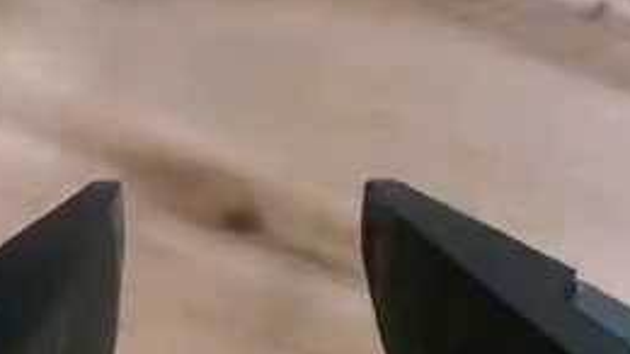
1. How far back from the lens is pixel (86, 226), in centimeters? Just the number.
8.5
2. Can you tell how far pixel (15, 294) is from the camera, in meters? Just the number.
0.068
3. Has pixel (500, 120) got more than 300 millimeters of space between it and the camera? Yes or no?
No.
